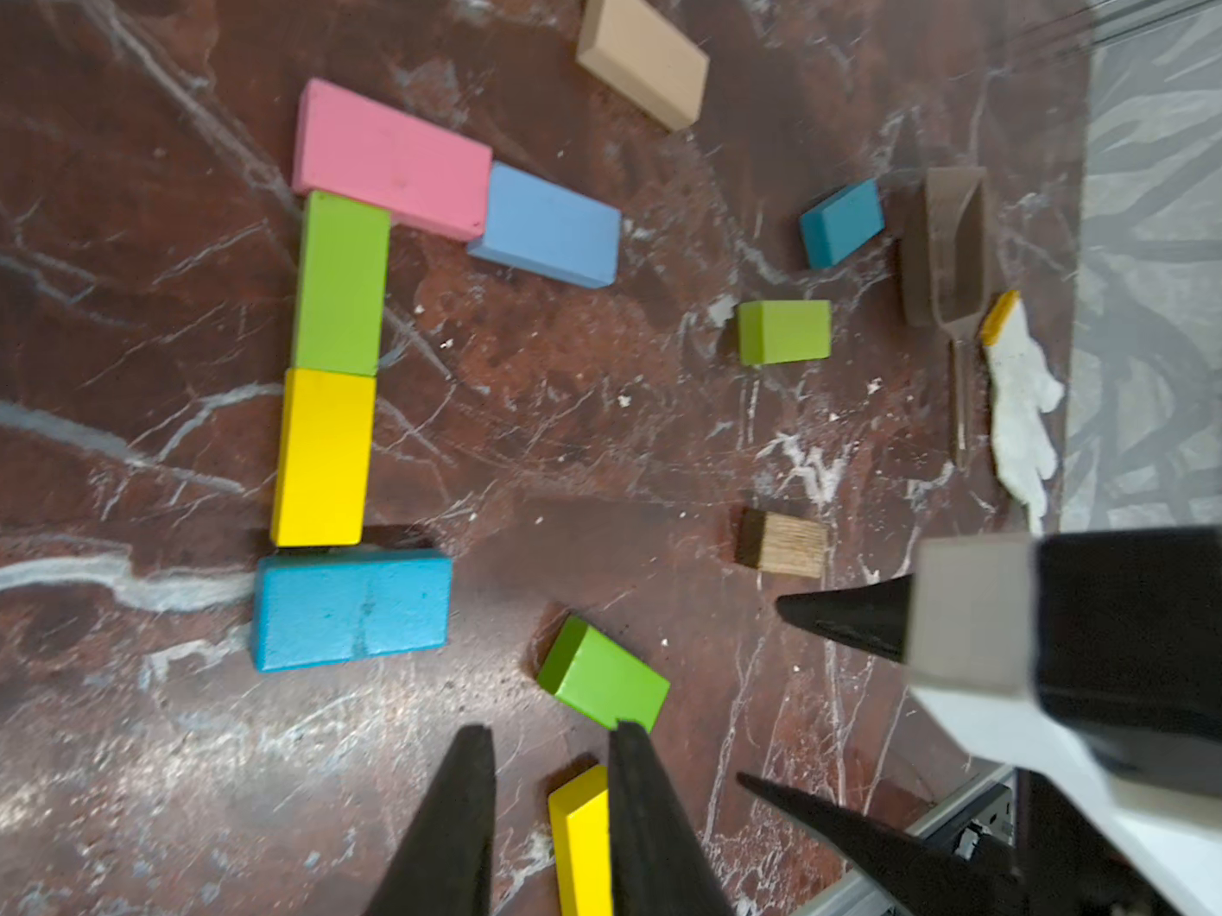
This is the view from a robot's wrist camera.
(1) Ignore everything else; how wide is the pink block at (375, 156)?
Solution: 2.9 centimetres
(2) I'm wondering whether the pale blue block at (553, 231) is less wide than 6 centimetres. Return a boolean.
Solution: true
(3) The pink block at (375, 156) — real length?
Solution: 6.1 centimetres
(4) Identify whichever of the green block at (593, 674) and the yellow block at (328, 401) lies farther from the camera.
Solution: the green block
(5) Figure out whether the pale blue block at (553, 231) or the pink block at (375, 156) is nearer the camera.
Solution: the pink block
